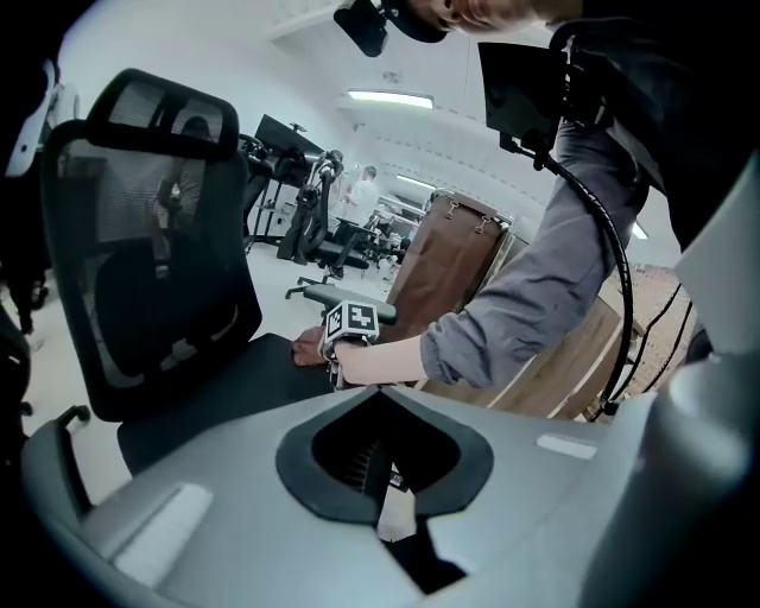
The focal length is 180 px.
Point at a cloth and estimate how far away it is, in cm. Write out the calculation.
Location: (309, 347)
Endpoints: (305, 331), (308, 366)
Size in the image = sqrt((308 - 305)^2 + (366 - 331)^2) = 35 px
Actual size ≈ 9.3 cm
Distance from the camera = focal length * actual size / size in the image = 180 * 9.3 / 35 = 47.8 cm
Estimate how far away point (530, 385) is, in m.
0.61
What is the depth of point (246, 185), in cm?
40.6
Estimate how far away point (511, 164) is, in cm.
230.1
